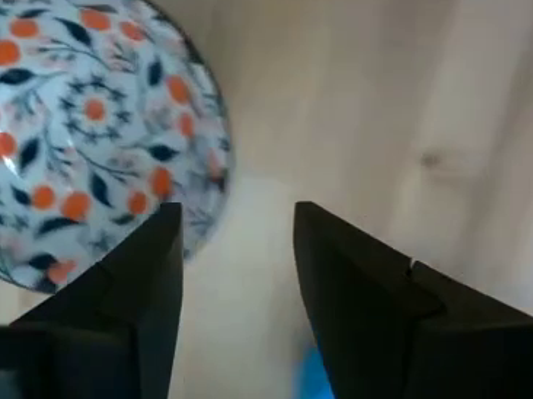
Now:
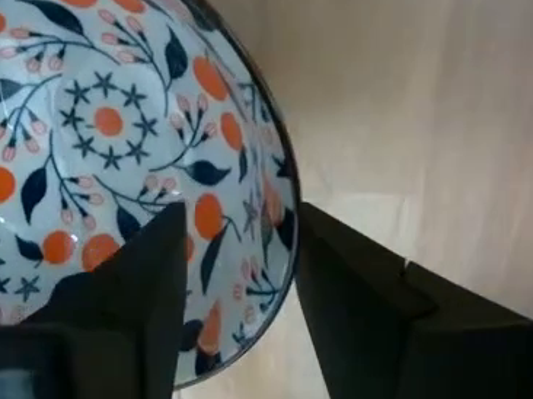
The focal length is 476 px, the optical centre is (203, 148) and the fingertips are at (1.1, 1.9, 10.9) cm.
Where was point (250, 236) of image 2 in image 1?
[192, 190]
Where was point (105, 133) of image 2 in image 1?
[90, 117]
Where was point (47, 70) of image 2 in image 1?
[57, 67]
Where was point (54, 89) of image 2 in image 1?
[59, 81]
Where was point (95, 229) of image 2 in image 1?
[72, 187]
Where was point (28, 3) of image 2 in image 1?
[60, 21]
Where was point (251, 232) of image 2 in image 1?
[192, 188]
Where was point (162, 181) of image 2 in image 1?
[128, 156]
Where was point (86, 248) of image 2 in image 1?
[64, 200]
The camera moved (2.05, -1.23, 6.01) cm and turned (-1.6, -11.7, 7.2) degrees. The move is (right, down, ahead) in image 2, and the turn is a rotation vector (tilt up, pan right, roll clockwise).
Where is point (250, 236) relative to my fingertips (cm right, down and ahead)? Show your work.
Match in image 1: (192, 190)
Lens distortion: small
Corrected for the turn = (192, 190) rotated by (1.6, 11.7, -7.2) degrees = (294, 172)
Shift in y = 172 − 236 = -64 px
Pixels from centre = 172 − 148 = 24 px
Depth = (focal length × move down − pixels from centre × move ahead) / shift = (476 × (-1.23) − 24 × 6.01) / (-64) = (-585.48 − 144.24) / (-64) = -729.72 / (-64) = 11.4 cm
Right of the camera = (x − centre x) × depth / focal length = (250 − 203) × 11.4 / 476 = 1.1 cm
Down from the camera = (y − centre y) × depth / focal length = (236 − 148) × 11.4 / 476 = 2.1 cm
Offset = (right, down, depth) − fingertips = (1.1, 2.1, 11.4) − (1.1, 1.9, 10.9) = (0.0, 0.2, 0.5) cm
Would the fingertips close on that exact spot? yes
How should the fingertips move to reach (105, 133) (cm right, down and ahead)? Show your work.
Match in image 1: (90, 117)
Lens distortion: small
Corrected for the turn = (90, 117) rotated by (1.6, 11.7, -7.2) degrees = (185, 113)
Shift in x = 185 − 105 = 80 px
Pixels from centre = 185 − 203 = -18 px
Depth = (focal length × move right − pixels from centre × move ahead) / shift = (476 × 2.05 − (-18) × 6.01) / 80 = (975.8 − (-108.18)) / 80 = 1083.98 / 80 = 13.5 cm
Right of the camera = (x − centre x) × depth / focal length = (105 − 203) × 13.5 / 476 = -2.8 cm
Down from the camera = (y − centre y) × depth / focal length = (133 − 148) × 13.5 / 476 = -0.4 cm
Offset = (right, down, depth) − fingertips = (-2.8, -0.4, 13.5) − (1.1, 1.9, 10.9) = (-3.9, -2.3, 2.6) cm
Would the fingertips close on that exact spot? no
